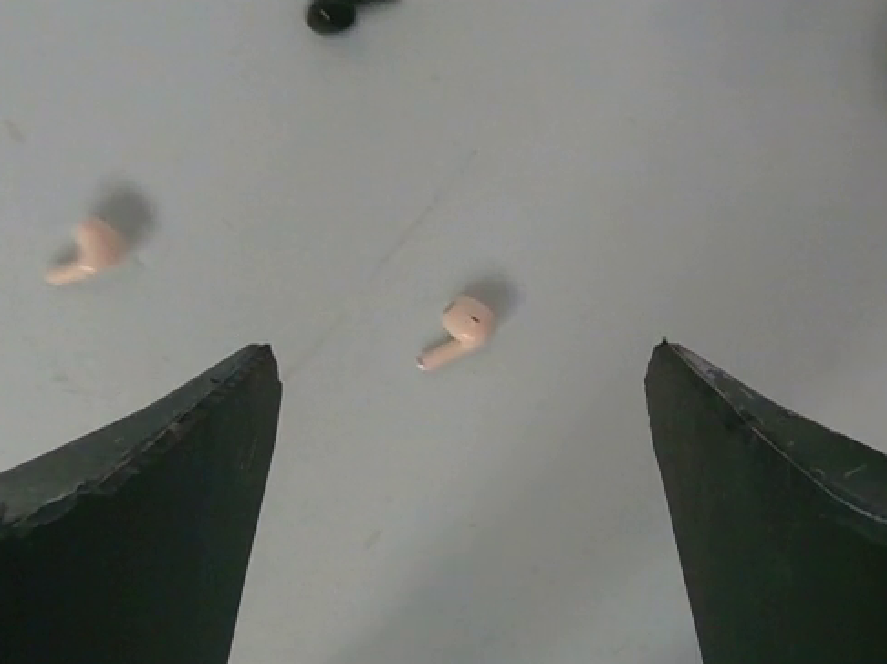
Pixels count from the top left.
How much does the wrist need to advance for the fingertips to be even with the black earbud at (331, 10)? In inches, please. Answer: 5.3 in.
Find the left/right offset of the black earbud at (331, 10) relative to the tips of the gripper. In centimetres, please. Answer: Left by 4.1 cm.
